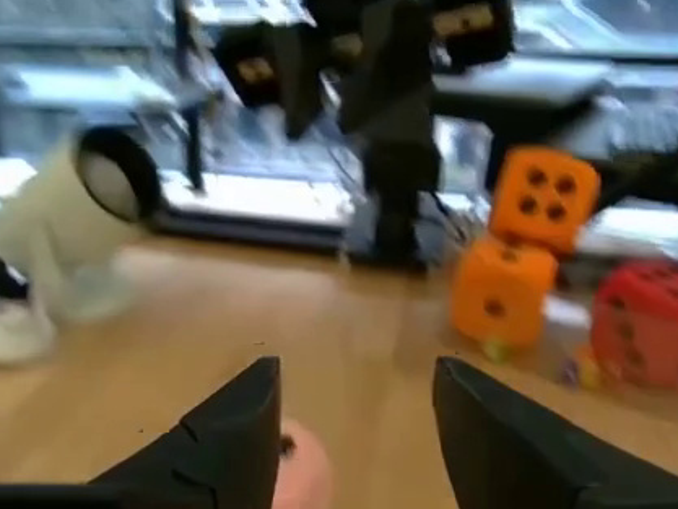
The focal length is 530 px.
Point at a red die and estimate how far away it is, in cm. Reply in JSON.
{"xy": [665, 309], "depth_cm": 41.7}
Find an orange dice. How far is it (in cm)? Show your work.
Position in the image: (547, 192)
Edges: (497, 185), (593, 212)
Apparent size = √((593 - 497)² + (212 - 185)²) = 100 px
True size ≈ 8.8 cm
Depth = focal length × true size / apparent size = 530 × 8.8 / 100 = 46.6 cm
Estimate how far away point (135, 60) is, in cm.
330.1
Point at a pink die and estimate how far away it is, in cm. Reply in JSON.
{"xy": [301, 508], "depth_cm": 25.4}
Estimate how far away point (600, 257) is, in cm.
62.1
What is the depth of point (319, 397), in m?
0.442
